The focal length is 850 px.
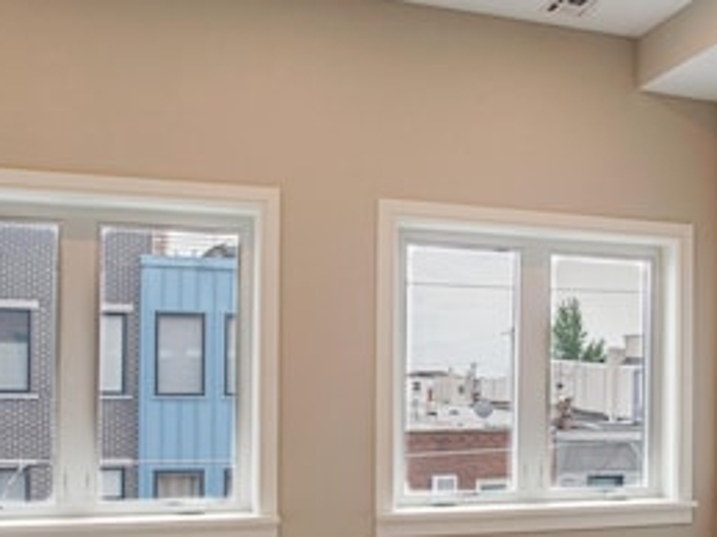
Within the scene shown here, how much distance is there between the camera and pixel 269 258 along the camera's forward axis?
148 inches

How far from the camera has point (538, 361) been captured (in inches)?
164

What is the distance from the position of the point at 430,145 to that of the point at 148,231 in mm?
1322

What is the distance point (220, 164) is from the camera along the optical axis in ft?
12.4

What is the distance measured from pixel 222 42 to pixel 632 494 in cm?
290

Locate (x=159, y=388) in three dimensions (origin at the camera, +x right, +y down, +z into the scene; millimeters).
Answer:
(-850, 532, 3715)

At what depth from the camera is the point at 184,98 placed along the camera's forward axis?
150 inches

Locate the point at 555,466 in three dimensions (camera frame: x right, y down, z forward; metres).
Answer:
(0.99, 1.00, 4.12)

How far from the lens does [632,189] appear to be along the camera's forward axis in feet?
14.0

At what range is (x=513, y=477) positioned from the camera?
13.3 feet

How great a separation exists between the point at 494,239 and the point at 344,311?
0.87m

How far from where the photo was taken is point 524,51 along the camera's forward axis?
4.23m

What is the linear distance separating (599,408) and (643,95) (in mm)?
1589

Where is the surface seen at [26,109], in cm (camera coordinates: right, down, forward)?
(-131, -61, 364)

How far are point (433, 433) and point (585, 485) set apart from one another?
88cm

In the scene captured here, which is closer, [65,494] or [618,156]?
[65,494]

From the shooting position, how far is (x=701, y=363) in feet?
14.0

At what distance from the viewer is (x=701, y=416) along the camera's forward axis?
4.22m

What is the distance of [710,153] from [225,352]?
8.76 feet
